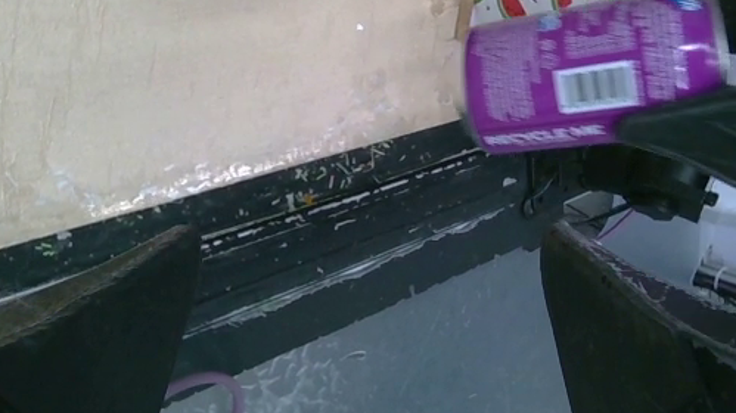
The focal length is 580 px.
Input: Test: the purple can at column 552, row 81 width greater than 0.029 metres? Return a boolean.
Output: True
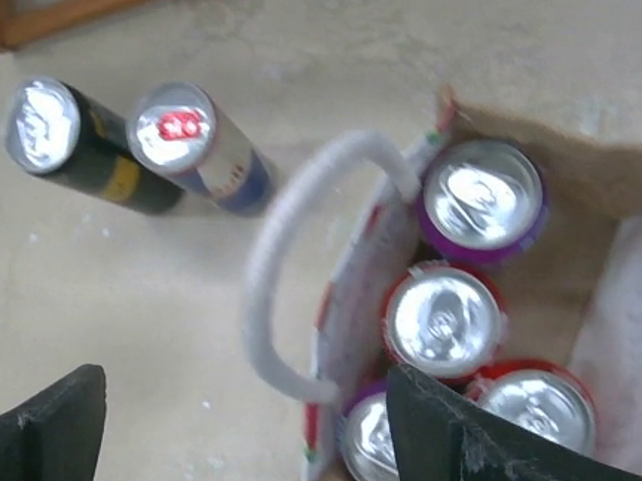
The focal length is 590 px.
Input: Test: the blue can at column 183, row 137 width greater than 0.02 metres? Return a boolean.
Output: True
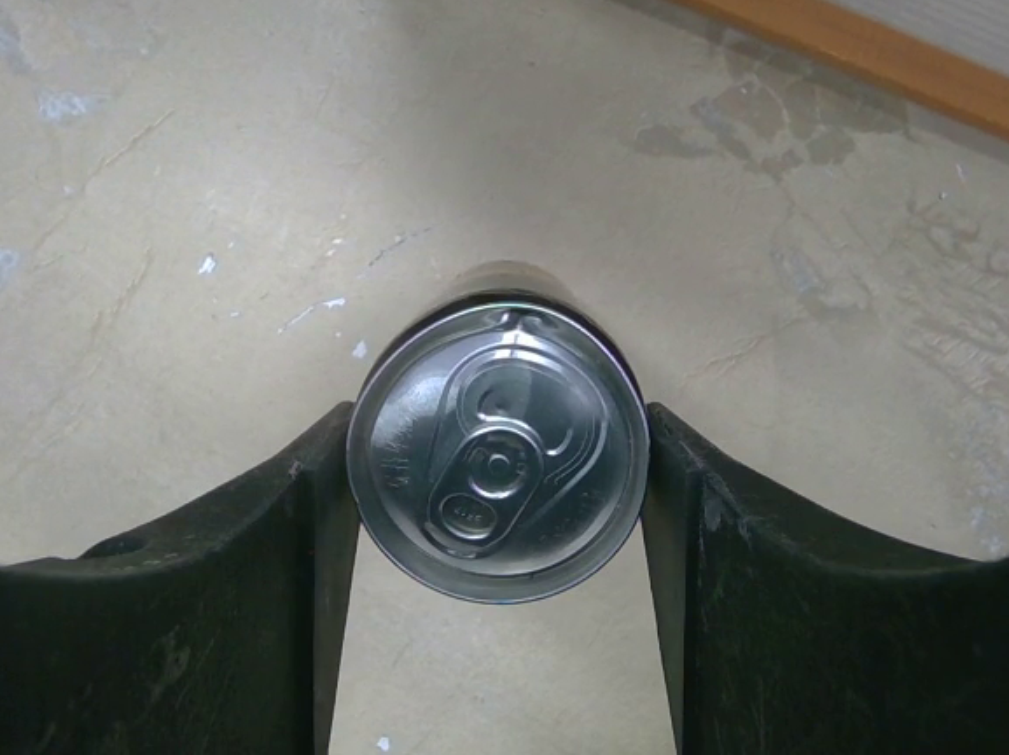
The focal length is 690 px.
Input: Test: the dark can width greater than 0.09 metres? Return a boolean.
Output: False
